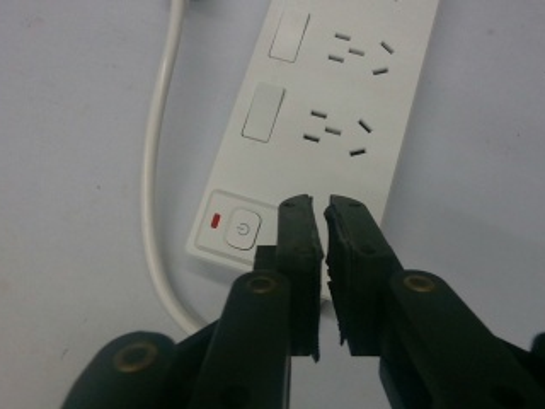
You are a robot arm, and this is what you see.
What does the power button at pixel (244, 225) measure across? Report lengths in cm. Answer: To fit around the power button at pixel (244, 225), the fingers should spread 1.3 centimetres.
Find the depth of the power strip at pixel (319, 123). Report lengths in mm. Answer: Seen from the camera, the power strip at pixel (319, 123) lies at a depth of 178 millimetres.
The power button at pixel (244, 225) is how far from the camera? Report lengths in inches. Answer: In this image, the depth of the power button at pixel (244, 225) is roughly 6.7 inches.
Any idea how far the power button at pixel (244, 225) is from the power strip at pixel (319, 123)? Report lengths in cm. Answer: Measured in 3D, the distance from the power button at pixel (244, 225) to the power strip at pixel (319, 123) is 6.1 centimetres.
